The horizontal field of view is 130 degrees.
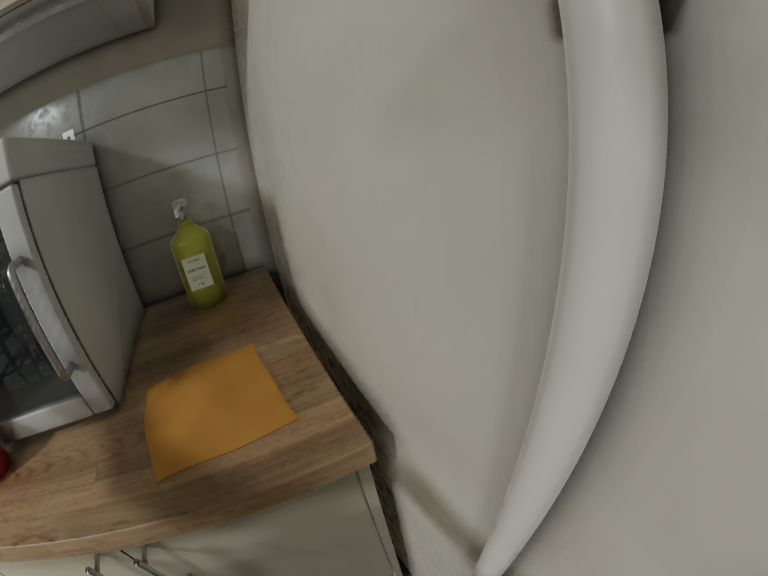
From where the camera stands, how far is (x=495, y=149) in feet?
0.378

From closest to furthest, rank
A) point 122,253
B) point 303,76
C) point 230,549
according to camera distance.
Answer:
point 303,76
point 230,549
point 122,253

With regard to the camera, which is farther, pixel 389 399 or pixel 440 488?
pixel 389 399

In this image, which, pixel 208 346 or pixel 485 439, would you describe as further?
pixel 208 346

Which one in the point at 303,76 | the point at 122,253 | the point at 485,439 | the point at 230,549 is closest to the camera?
the point at 485,439

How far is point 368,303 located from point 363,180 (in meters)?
0.113

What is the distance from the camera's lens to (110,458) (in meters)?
0.301

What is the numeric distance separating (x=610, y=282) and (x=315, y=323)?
53.9 cm

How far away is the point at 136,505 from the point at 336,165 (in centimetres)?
41.6

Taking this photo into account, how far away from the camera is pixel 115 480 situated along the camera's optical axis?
272mm

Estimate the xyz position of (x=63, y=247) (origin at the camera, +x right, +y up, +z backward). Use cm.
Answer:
(-47.0, 5.9, -33.4)

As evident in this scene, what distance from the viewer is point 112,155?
1.737ft

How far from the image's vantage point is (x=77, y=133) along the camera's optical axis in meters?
0.463

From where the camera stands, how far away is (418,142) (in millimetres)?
156

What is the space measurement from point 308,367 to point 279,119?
1.105ft

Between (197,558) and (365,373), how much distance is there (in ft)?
1.310

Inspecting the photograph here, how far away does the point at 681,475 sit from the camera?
7.1cm

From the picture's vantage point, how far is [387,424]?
375 millimetres

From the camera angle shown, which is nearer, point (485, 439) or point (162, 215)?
point (485, 439)

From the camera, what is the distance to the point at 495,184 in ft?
0.401

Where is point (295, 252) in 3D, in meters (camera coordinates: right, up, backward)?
(-0.144, 0.058, -0.534)

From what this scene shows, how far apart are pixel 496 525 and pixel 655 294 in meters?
0.152

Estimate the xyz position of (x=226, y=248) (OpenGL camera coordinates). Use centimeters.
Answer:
(-37.8, 9.5, -74.7)
